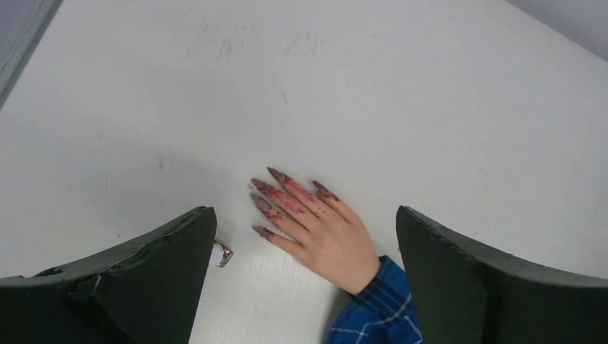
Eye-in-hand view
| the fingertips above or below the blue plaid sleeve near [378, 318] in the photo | above |
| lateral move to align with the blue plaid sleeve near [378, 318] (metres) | 0.081 to the right |
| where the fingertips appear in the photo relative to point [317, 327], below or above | above |
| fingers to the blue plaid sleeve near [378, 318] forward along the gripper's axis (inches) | 0.7 |
